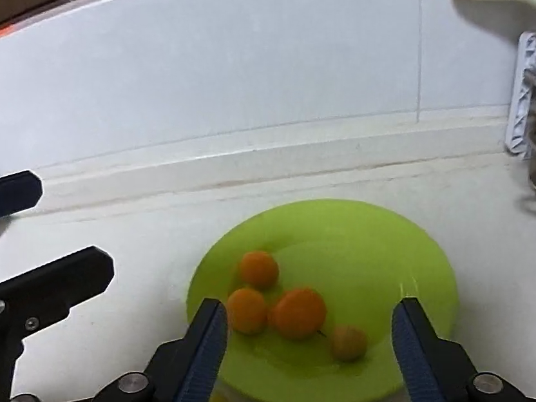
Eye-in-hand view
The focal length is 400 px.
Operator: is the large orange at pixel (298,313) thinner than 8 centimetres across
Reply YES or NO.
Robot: YES
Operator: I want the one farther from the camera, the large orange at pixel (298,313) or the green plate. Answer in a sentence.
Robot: Between the large orange at pixel (298,313) and the green plate, the more distant from the lens is the green plate.
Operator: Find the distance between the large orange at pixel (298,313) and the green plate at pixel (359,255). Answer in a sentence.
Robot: distance from the large orange at pixel (298,313) to the green plate at pixel (359,255) is roughly 10 centimetres
